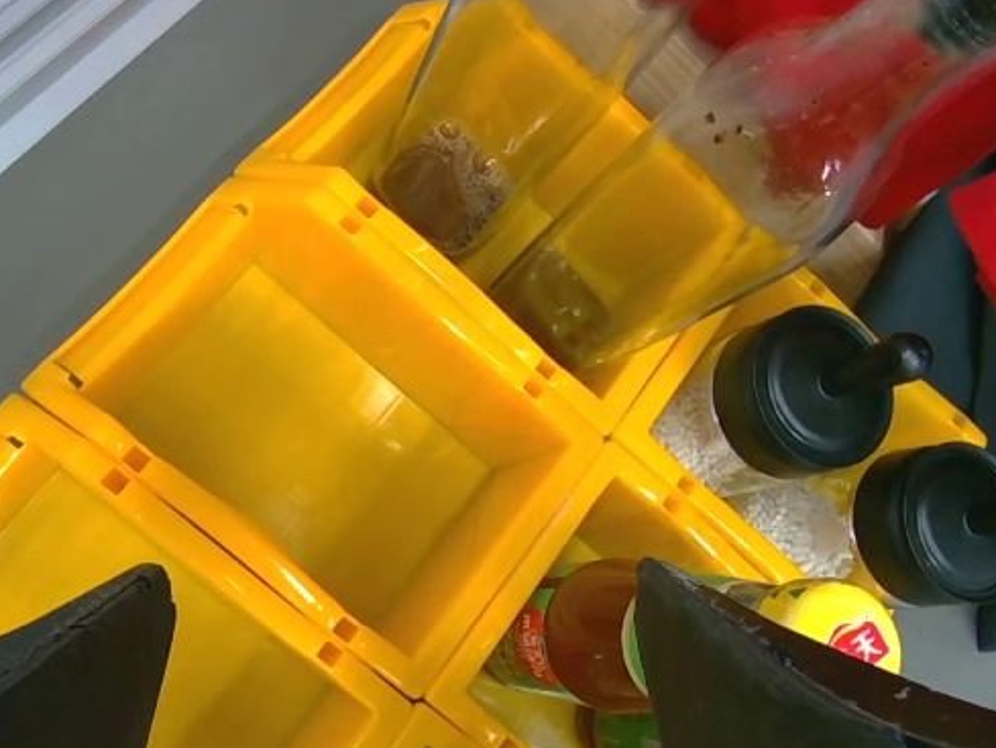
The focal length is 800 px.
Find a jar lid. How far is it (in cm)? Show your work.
Pixel: (803, 386)
Edge pixels: (717, 364), (891, 422)
Span in the image = sqrt((891 - 717)^2 + (422 - 364)^2) = 183 px
Physical span ≈ 6.6 cm
Depth = focal length * physical span / span in the image = 800 * 6.6 / 183 = 28.9 cm
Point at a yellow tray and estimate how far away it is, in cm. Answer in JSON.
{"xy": [273, 724], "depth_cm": 32.6}
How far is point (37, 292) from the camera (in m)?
0.333
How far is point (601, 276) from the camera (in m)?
0.257
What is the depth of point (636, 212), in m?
0.224
